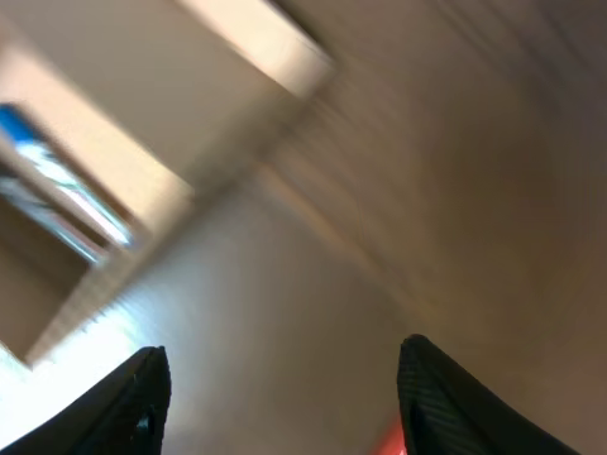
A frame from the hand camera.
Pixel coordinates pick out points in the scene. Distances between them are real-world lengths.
The straight-line distance between pixel (x=402, y=295) and pixel (x=137, y=429) is 289 mm.
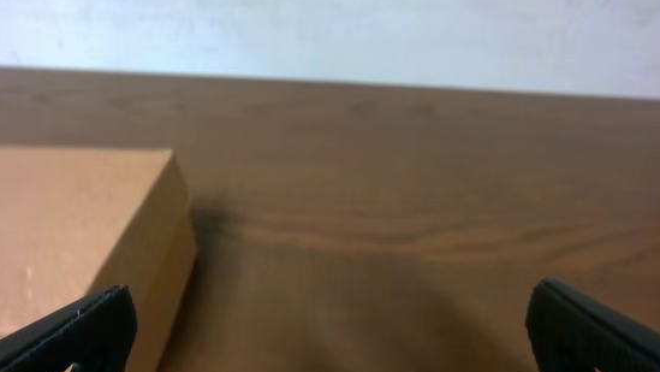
The straight-line distance between pixel (x=499, y=365) and pixel (x=617, y=323) is 210 mm.
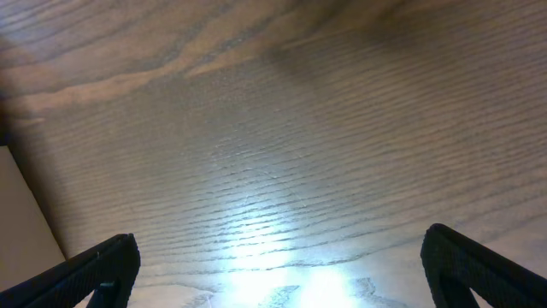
The straight-line distance between pixel (x=425, y=223) and pixel (x=281, y=291) is 123 mm.
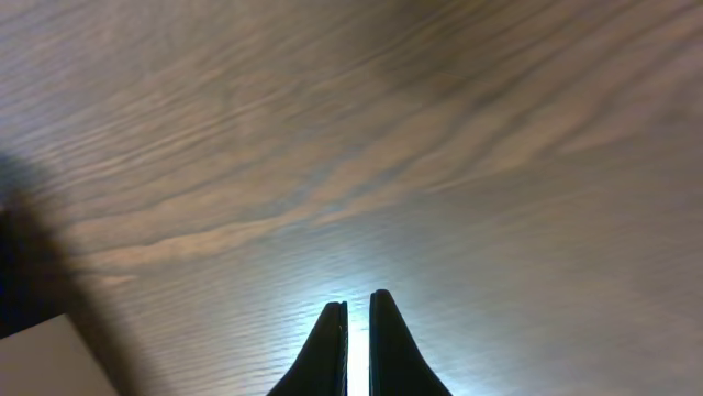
The straight-line distance between pixel (x=441, y=211) and pixel (x=70, y=31) is 286 mm.
